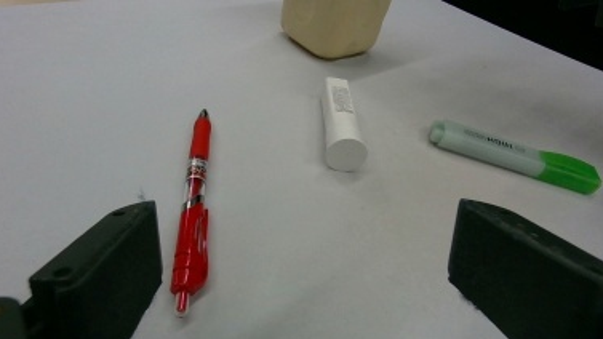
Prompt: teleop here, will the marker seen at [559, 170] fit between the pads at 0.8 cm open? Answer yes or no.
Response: No

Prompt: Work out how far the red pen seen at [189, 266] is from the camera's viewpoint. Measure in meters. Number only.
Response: 0.16

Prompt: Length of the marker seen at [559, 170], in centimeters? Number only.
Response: 12

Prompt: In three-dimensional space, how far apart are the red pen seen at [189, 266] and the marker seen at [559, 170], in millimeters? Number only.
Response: 265

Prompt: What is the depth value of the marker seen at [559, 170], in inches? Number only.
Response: 10

